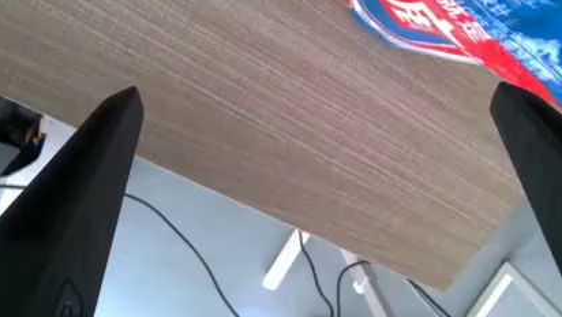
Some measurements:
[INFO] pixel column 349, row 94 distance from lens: 12.8 in
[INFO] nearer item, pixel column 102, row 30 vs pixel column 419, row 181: pixel column 102, row 30
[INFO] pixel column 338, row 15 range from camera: 11.8 in
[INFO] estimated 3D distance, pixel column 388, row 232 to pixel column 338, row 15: 7.4 in
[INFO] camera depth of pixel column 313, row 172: 13.6 in
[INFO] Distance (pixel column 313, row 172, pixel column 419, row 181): 3.7 in
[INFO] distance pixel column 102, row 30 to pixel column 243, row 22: 3.5 in
